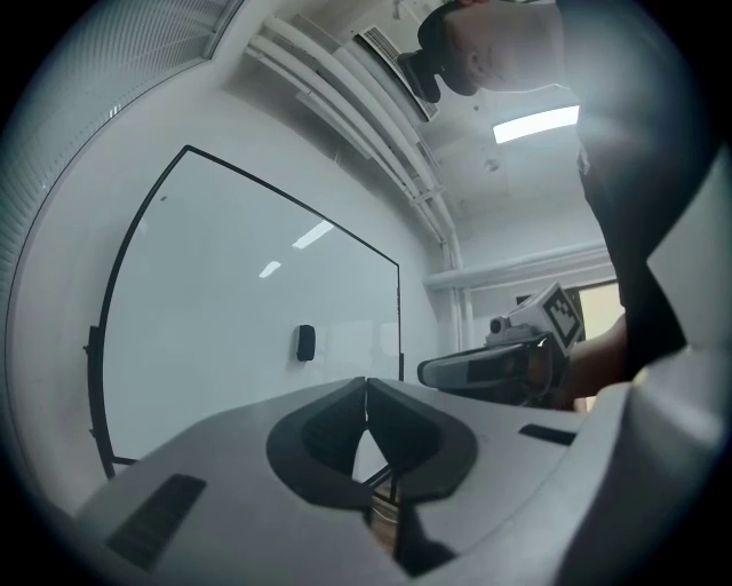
[INFO] depth reading for the point at <435, 251>: 280 centimetres.
[INFO] sensor-to-point at <445, 295> distance: 261 centimetres.
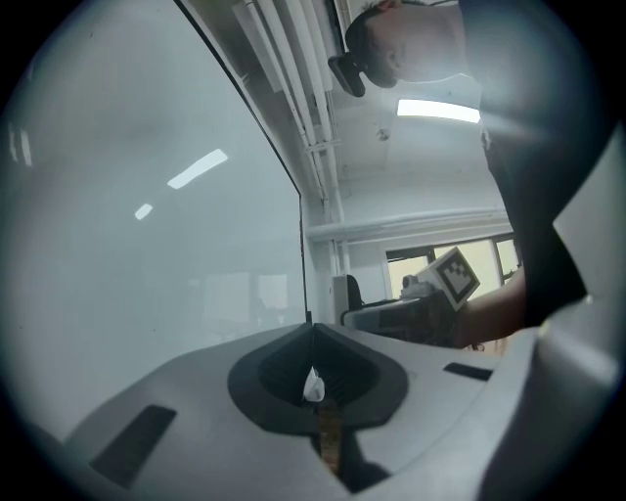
[INFO] depth reading for the point at <422, 339>: 15 centimetres.
[INFO] sensor-to-point at <332, 204> distance: 244 centimetres.
